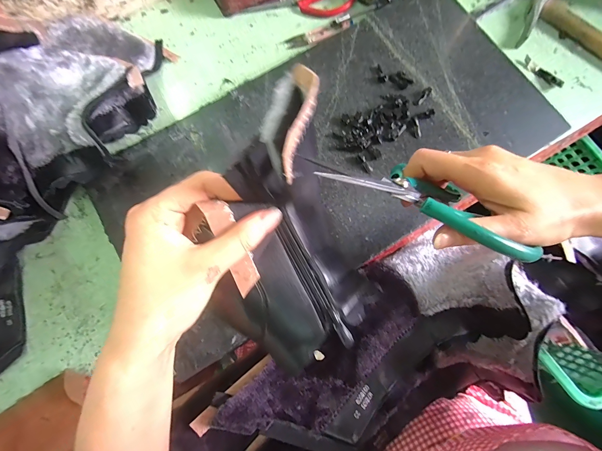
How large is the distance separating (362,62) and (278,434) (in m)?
0.470

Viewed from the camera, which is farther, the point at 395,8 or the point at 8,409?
the point at 395,8

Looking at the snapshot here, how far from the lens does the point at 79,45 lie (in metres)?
0.420

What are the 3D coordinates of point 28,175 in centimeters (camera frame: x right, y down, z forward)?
(-33.0, -6.0, 34.3)

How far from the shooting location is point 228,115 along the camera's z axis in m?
0.387

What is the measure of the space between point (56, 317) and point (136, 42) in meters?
0.399

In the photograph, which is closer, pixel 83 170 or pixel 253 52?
pixel 83 170

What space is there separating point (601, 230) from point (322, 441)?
29.4cm

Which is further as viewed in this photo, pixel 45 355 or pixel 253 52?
pixel 253 52

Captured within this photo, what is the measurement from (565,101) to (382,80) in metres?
0.270

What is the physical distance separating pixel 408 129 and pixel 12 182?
1.640 ft

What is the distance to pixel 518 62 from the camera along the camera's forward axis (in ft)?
1.390

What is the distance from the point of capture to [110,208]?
0.364 m

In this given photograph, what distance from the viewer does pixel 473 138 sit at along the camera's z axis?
37.7cm

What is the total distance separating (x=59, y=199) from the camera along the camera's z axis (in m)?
0.386

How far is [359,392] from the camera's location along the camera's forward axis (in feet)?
1.001

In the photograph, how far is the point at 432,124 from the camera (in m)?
0.382

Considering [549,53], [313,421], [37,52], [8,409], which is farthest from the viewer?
[549,53]

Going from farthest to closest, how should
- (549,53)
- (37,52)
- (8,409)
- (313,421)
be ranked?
1. (549,53)
2. (37,52)
3. (8,409)
4. (313,421)

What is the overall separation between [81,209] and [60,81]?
166 millimetres

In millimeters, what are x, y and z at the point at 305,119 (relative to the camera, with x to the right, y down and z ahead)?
(3, -68, 182)

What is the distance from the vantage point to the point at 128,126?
40.4 cm

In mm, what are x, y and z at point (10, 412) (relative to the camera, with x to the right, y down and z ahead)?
(-342, 220, 332)
